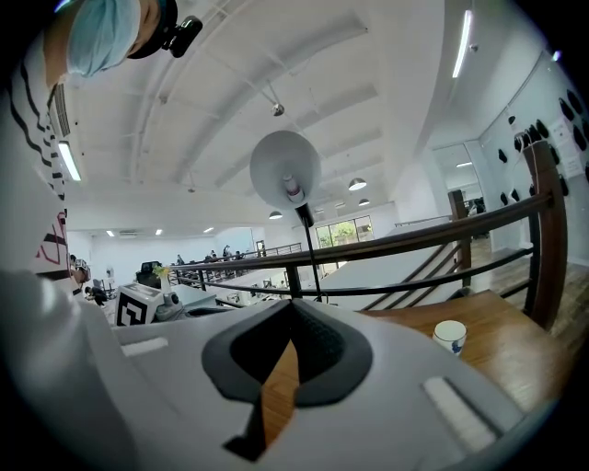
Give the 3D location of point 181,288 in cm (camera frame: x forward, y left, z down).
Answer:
(163.2, 160.4, 80.0)

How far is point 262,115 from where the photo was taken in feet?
8.405

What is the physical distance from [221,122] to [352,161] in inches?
174.53

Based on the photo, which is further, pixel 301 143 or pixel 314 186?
pixel 314 186

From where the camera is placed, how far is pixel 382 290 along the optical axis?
0.642m

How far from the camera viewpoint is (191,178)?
152.16 inches

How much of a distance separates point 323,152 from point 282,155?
15.694 feet

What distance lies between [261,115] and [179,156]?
8.394ft

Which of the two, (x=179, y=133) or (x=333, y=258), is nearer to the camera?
(x=333, y=258)

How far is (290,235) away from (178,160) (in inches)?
219.00

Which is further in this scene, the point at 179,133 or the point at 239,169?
the point at 239,169

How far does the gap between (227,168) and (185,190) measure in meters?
1.879

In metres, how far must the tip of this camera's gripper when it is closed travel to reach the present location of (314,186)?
0.289

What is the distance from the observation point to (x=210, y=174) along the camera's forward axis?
4.172 metres

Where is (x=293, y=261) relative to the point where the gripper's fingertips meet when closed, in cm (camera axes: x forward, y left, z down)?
(71.1, -1.2, 11.6)

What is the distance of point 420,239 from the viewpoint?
464 millimetres

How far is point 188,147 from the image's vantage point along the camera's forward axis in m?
2.796

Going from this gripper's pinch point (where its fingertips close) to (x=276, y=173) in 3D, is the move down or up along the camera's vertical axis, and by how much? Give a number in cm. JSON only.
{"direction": "up", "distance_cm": 19.1}

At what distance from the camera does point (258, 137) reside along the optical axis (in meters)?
3.221

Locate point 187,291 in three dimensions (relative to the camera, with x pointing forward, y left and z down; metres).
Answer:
(1.452, 1.336, 0.737)

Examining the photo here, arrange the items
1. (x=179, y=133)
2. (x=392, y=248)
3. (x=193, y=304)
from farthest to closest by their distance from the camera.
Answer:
1. (x=179, y=133)
2. (x=193, y=304)
3. (x=392, y=248)

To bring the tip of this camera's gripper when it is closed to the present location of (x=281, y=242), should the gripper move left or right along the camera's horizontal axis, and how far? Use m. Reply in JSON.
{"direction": "left", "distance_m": 0.555}

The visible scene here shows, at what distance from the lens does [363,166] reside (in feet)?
15.860

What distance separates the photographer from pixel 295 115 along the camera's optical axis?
2.726m

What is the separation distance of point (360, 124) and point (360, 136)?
0.501 meters

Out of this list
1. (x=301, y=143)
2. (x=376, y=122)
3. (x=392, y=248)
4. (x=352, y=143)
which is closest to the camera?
(x=301, y=143)

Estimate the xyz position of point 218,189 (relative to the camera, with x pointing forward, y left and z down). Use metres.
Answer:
(4.978, 2.901, -1.752)
